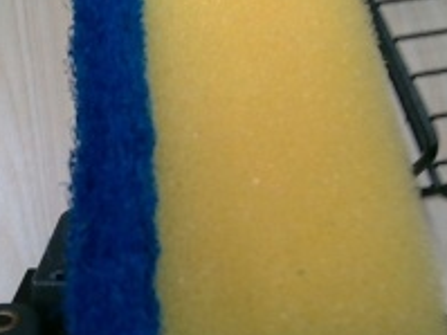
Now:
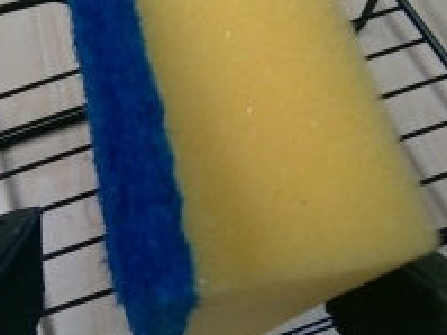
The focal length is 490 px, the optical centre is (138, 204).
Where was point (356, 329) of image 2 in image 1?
on the gripper
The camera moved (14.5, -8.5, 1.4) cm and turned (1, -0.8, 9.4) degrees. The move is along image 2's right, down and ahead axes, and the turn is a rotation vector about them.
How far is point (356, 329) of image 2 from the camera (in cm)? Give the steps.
In image 1: it moves with the camera, so can't triangulate
Estimated depth ≈ 8.9 cm
